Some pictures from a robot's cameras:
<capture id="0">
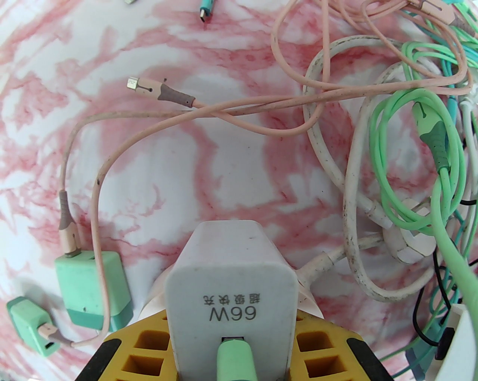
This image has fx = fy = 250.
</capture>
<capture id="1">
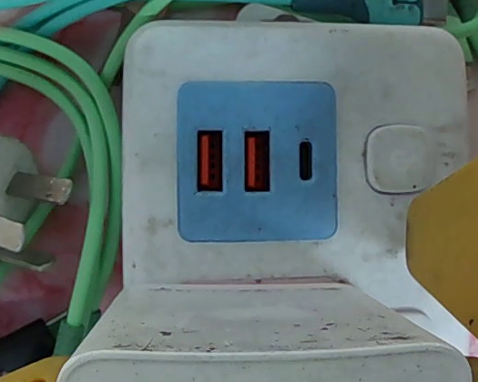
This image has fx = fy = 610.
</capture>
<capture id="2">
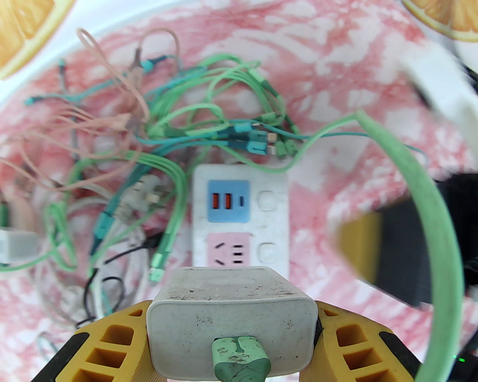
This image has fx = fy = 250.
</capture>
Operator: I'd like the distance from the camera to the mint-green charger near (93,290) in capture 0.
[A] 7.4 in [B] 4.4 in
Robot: [B]
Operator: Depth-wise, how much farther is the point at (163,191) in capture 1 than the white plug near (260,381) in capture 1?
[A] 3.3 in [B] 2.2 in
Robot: [B]
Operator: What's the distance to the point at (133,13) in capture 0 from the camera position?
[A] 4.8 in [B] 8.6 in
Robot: [A]
